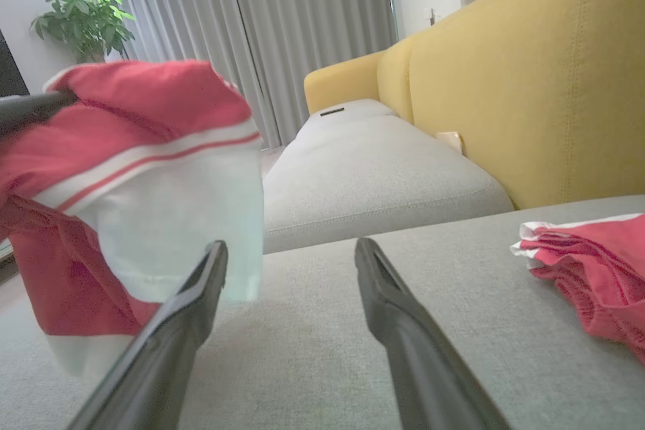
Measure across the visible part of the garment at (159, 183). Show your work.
Real size ≈ 17.7 cm
Edges: (15, 256), (258, 134)
Size in pixels = sqrt((258 - 15)^2 + (256 - 134)^2) = 272 px
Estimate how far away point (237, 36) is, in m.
3.385
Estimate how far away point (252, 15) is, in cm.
329.1
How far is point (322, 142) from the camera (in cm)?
113.5
